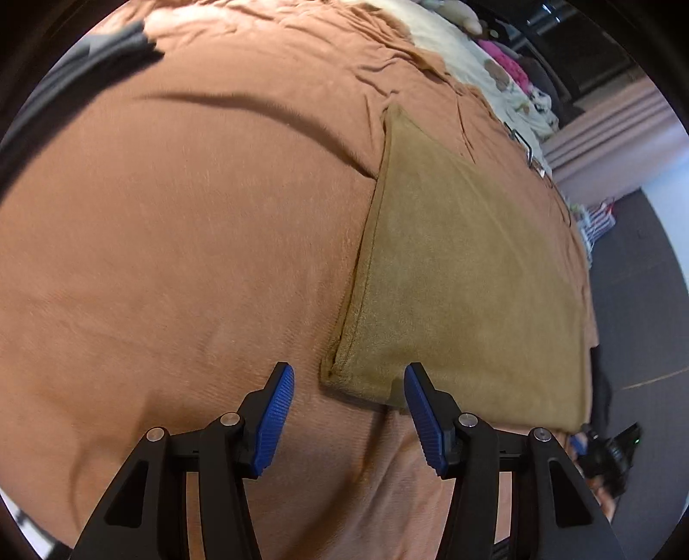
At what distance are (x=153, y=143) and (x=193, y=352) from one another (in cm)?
13.5

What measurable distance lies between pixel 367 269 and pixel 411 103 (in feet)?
1.093

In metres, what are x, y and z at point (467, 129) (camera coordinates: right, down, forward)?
(0.233, -0.325, 0.399)

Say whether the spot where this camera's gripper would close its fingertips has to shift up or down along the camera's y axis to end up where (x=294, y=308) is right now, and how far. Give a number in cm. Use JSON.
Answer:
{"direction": "up", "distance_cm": 2.9}

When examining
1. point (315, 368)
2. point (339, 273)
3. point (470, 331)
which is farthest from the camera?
point (470, 331)

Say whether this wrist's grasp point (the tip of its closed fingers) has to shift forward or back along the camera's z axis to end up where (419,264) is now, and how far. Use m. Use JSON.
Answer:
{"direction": "forward", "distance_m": 0.059}

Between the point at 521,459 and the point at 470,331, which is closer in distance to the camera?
the point at 521,459

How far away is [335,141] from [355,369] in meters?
0.172

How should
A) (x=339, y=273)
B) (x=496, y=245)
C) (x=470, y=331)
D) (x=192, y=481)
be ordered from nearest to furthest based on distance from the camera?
(x=192, y=481)
(x=339, y=273)
(x=470, y=331)
(x=496, y=245)

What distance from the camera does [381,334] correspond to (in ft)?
0.500

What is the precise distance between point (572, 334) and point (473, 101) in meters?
0.564

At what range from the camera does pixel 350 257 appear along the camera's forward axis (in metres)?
0.162

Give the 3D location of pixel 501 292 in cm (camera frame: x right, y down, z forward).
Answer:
(16.2, -0.6, 24.4)

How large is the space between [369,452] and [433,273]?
0.134m

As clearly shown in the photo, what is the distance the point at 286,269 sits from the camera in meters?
0.139

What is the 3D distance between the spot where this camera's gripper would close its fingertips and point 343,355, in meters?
0.007

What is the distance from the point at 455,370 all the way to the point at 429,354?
2.8cm

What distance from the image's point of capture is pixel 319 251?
15.3 cm

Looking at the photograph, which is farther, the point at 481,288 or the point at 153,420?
the point at 481,288

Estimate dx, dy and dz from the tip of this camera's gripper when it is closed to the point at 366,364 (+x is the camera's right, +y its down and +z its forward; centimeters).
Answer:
(1.1, 0.1, 1.0)

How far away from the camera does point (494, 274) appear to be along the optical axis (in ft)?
0.803

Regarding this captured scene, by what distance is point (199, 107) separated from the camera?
0.137m

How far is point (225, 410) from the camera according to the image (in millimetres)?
102

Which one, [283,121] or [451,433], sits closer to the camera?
[451,433]

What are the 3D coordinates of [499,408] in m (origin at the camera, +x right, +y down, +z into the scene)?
(0.133, 0.095, 0.189)

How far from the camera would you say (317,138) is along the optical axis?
18.2cm

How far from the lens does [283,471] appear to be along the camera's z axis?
10.5 cm
